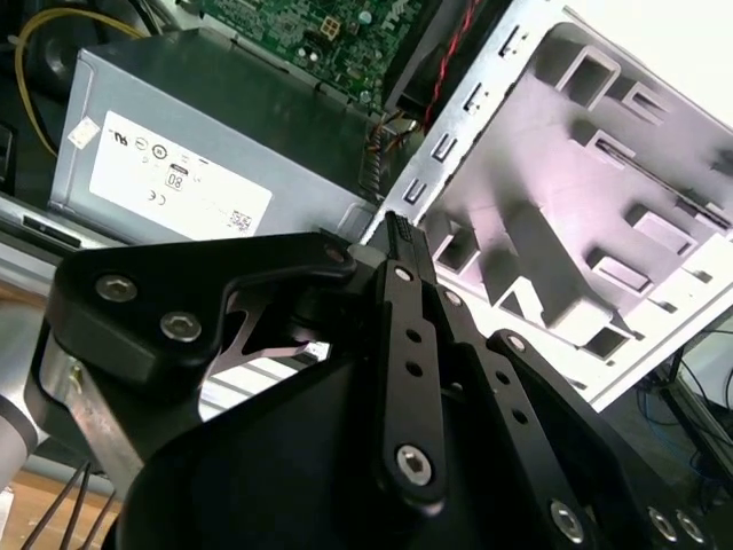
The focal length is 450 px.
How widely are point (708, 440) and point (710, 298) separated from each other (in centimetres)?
91.5

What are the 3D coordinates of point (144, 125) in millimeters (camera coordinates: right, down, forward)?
(-96, -64, 196)

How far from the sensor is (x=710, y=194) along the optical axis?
1.173 ft

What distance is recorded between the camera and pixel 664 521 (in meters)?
0.077

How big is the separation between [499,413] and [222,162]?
0.553 ft

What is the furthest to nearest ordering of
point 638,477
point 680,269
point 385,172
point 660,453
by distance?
1. point 660,453
2. point 680,269
3. point 385,172
4. point 638,477

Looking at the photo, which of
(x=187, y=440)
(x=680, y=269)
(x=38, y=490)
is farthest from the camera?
(x=38, y=490)

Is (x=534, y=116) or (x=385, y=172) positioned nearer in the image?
(x=385, y=172)

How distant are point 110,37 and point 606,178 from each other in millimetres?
381

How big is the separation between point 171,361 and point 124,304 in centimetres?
1.3

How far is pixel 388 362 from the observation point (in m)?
0.081

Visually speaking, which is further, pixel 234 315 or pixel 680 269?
pixel 680 269

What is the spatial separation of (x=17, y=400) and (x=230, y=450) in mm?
458

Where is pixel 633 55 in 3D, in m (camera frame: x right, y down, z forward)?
(0.187, -0.151, 0.311)

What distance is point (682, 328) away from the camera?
43.8 centimetres

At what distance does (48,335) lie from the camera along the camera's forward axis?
7.6 centimetres

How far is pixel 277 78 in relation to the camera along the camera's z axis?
0.300 metres

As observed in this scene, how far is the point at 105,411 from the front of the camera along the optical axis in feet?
0.225

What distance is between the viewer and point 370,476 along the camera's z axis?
61 millimetres

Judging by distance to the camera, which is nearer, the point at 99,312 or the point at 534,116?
the point at 99,312

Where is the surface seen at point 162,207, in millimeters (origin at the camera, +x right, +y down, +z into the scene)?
(-97, -31, 216)

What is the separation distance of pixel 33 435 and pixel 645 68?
1.924 ft

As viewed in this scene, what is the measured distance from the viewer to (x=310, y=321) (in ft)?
0.360
